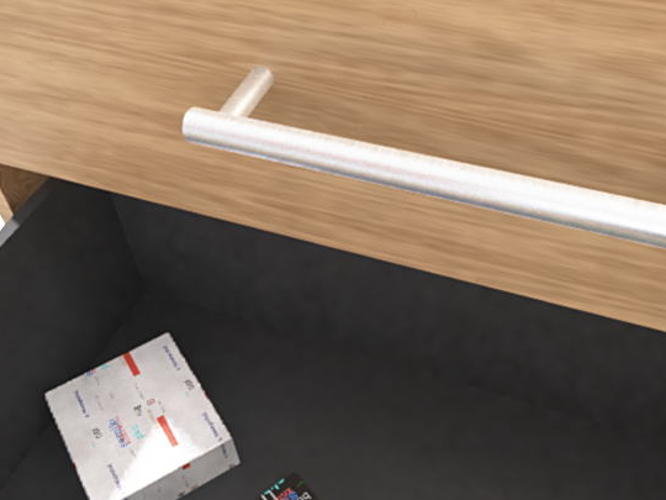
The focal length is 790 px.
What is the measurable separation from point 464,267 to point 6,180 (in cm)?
24.6

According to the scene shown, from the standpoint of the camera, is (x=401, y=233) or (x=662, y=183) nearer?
(x=662, y=183)

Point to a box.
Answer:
[141,432]

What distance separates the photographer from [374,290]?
1.411 ft

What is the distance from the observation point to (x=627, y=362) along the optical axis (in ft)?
1.28

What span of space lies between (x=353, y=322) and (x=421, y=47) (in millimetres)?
250

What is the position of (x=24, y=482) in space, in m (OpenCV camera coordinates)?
(-0.169, 0.127, 0.438)

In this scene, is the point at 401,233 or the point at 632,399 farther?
the point at 632,399

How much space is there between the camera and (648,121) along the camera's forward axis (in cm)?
21.9

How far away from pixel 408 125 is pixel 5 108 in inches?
7.05

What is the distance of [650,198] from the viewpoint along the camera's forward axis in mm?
237

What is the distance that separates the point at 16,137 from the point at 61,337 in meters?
0.15

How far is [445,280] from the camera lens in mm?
401

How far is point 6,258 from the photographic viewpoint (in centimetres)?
39.6

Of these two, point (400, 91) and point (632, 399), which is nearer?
point (400, 91)

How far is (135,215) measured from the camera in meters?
0.47

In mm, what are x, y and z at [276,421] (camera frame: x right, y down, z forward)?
(-32, 97, 452)

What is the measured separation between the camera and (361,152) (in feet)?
0.74
